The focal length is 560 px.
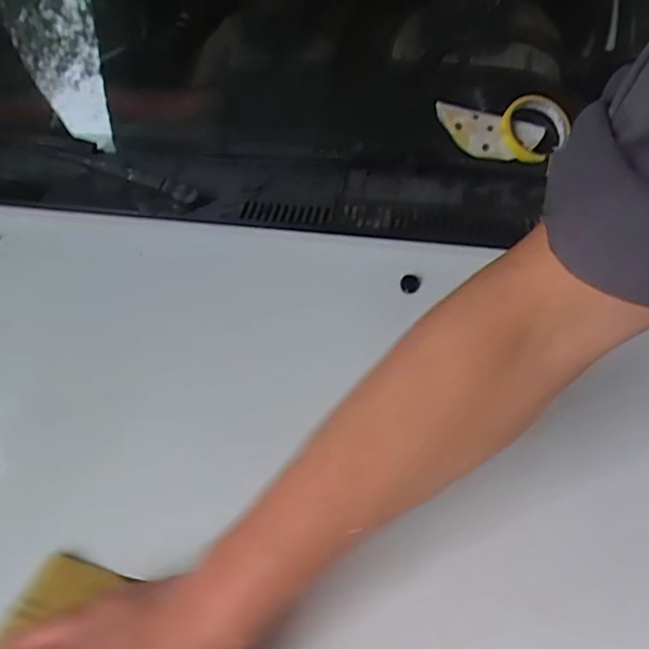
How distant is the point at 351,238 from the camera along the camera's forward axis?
63.8 cm

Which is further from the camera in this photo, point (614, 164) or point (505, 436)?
point (505, 436)

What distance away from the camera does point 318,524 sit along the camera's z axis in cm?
28.9

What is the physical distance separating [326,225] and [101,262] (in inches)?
12.62

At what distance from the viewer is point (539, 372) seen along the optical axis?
28.5 cm

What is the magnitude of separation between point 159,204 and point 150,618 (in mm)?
546

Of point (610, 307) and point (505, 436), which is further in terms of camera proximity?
point (505, 436)

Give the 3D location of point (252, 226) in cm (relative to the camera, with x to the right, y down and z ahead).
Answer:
(-8.7, -11.9, 67.3)

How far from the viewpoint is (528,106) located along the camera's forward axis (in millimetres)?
732

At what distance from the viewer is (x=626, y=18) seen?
5.212 ft

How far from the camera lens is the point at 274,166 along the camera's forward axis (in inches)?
29.47

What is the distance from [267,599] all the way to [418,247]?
43.9cm

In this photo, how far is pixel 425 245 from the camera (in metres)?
0.638

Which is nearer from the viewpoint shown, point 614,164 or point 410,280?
point 614,164

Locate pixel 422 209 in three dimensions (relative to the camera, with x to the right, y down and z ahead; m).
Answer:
(0.120, -0.141, 0.681)

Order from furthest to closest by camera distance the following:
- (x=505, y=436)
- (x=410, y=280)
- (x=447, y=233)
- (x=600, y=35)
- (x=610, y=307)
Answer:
(x=600, y=35)
(x=447, y=233)
(x=410, y=280)
(x=505, y=436)
(x=610, y=307)

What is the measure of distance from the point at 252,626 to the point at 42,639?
13.2 centimetres

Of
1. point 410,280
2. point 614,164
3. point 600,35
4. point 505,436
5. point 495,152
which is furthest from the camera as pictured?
point 600,35

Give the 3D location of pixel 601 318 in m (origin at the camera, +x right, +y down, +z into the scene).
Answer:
(0.136, -0.003, 0.272)

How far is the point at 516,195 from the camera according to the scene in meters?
0.684

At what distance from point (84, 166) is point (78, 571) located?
1.875ft

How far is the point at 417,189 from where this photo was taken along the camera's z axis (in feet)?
2.335

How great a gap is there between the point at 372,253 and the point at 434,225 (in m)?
0.083
